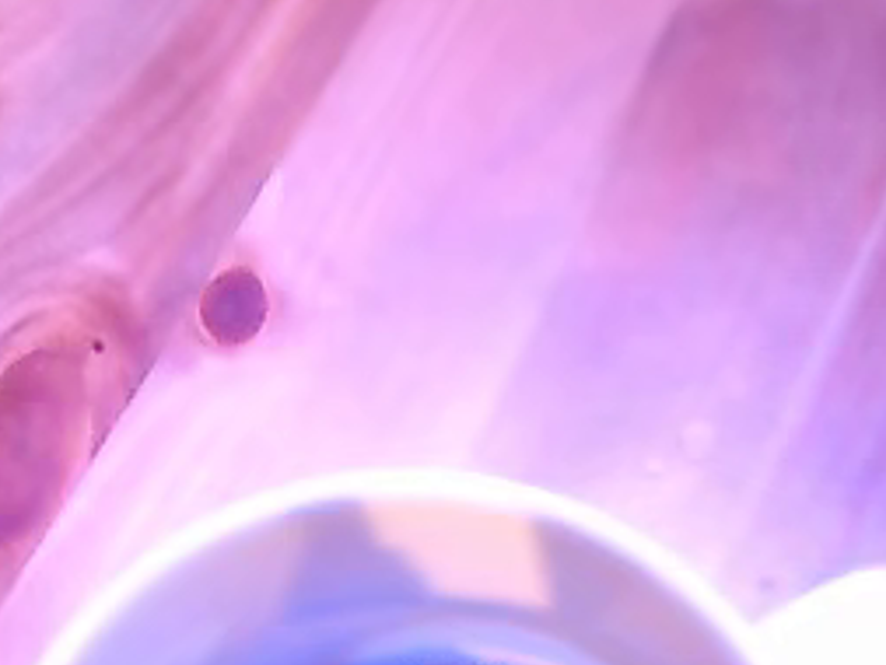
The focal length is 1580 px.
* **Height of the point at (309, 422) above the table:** 0 mm
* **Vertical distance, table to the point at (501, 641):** 55 mm
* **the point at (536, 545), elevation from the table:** 75 mm
